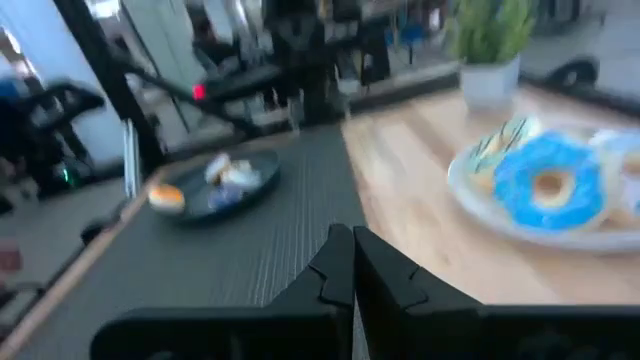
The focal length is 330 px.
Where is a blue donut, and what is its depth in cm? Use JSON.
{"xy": [550, 154], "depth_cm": 24.4}
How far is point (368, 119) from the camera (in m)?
0.606
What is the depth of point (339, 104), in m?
0.652
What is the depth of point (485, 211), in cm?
29.6
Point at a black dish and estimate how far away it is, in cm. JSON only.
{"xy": [190, 181], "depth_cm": 52.9}
